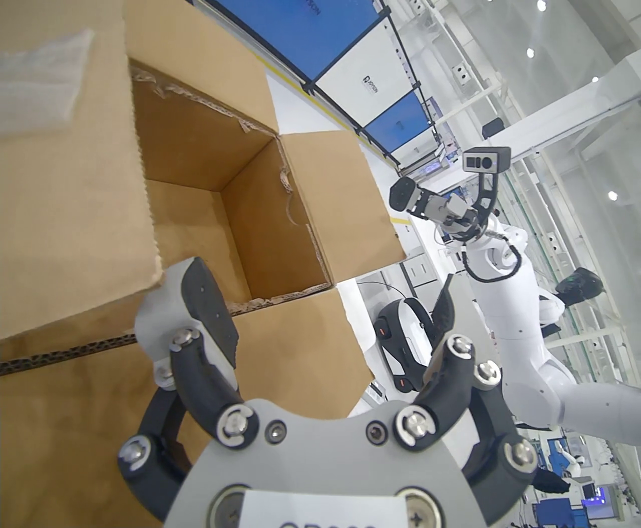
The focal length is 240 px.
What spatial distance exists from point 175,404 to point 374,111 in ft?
13.81

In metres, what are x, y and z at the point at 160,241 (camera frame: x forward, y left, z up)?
(0.303, 0.216, 0.030)

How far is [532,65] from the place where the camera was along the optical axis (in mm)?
4237

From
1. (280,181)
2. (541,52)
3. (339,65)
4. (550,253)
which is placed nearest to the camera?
(280,181)

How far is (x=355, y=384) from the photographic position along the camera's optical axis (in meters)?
0.26

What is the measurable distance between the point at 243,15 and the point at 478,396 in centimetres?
287.2

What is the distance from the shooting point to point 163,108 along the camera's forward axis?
23.3 centimetres

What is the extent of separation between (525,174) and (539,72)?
7.054ft

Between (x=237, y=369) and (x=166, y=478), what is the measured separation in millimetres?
111

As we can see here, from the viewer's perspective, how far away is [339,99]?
309.7cm

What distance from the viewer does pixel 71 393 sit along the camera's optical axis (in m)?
0.10

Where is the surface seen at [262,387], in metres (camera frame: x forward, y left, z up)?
(0.174, 0.047, -0.091)

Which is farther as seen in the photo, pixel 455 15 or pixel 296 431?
pixel 455 15

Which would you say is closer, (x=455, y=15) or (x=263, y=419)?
(x=263, y=419)

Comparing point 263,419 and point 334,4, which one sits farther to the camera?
point 334,4

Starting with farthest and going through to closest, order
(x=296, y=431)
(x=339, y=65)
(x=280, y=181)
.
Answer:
(x=339, y=65) → (x=280, y=181) → (x=296, y=431)

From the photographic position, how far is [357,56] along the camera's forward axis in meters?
2.53

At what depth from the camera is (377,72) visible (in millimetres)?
2820

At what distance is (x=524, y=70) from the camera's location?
446.2 cm

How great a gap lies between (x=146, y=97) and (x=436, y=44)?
6874 millimetres

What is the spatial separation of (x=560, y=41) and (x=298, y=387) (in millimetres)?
6431

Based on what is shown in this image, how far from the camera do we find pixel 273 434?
0.202ft

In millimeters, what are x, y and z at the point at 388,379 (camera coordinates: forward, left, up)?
(1806, -475, -877)
